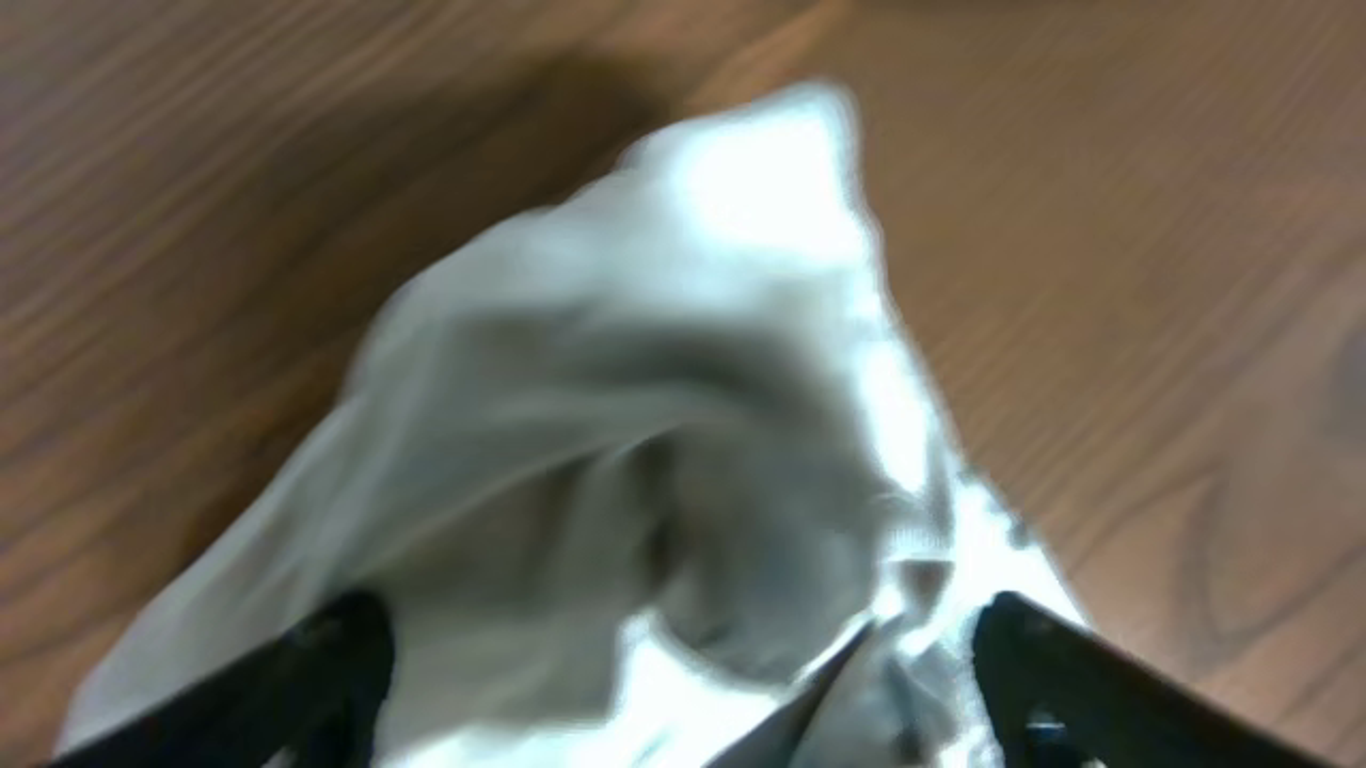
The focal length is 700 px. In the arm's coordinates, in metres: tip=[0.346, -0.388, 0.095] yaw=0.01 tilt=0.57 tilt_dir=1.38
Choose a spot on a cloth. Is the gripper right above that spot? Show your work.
Cloth: at (637, 483)
Where the gripper would land: (638, 543)
Offset right in the picture ≈ -0.004 m
Offset up in the picture ≈ 0.019 m
Picture right, in the arm's axes = (cos(yaw), sin(yaw)) = (cos(0.01), sin(0.01)) = (1.000, 0.010)
Picture up, in the arm's axes = (-sin(yaw), cos(yaw)) = (-0.010, 1.000)
Move = offset right × picture right + offset up × picture up = -0.004 × (1.000, 0.010) + 0.019 × (-0.010, 1.000) = (-0.004, 0.019) m
New position = tip + move = (0.346, -0.388) + (-0.004, 0.019) = (0.342, -0.369) m
Length of the move = √((-0.004)² + 0.019²) = 0.019 m
Lined up (within 0.02 m)? 0.019 < 0.02, so yes
